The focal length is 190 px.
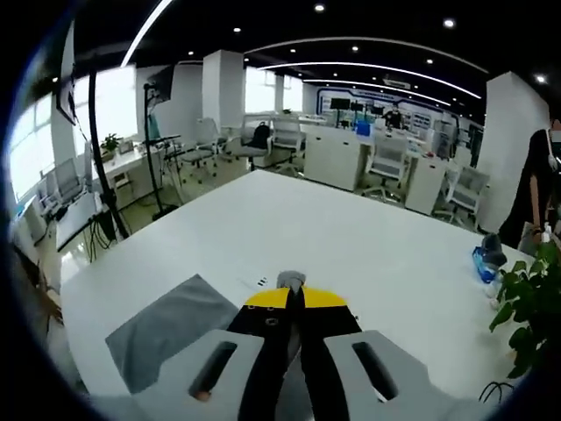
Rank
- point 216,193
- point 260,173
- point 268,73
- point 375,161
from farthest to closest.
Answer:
point 268,73, point 375,161, point 260,173, point 216,193

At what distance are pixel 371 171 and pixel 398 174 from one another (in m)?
0.38

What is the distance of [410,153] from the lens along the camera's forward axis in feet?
6.60

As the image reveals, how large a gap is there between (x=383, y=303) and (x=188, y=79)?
18.558ft

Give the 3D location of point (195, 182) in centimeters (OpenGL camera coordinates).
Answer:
(-164.7, 39.1, -293.4)

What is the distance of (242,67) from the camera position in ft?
12.39

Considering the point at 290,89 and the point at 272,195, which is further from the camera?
the point at 290,89

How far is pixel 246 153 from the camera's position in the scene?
265.0 cm

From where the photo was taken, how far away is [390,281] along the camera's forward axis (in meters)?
0.40

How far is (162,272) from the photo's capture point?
0.39 m

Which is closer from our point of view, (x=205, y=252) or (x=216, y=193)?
(x=205, y=252)

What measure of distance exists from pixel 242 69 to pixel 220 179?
320.7 cm

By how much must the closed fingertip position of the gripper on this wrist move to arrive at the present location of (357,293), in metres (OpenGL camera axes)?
(0.147, -0.152, -0.251)

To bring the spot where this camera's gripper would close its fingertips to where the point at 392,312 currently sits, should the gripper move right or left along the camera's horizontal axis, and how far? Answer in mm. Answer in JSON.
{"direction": "right", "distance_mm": 220}

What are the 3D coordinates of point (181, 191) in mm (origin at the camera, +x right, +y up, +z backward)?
(-1764, 219, -2624)

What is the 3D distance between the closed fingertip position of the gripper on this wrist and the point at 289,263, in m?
0.35

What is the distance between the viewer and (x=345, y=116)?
5.19m

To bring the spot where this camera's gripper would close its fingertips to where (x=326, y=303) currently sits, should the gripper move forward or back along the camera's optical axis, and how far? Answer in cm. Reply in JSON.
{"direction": "back", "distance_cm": 3.6}

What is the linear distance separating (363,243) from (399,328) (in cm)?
29.4

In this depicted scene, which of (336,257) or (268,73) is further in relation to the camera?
(268,73)

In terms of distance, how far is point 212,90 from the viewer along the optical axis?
3608mm

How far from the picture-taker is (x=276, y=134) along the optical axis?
2.92 m

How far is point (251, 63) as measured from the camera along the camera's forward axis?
447.0 centimetres

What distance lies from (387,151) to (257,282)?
2474mm

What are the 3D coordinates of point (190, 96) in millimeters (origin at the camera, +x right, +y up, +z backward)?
(-2684, 2952, -3832)

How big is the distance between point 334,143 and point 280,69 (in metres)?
4.91

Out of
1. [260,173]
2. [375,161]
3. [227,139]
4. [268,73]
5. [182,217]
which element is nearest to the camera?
[182,217]
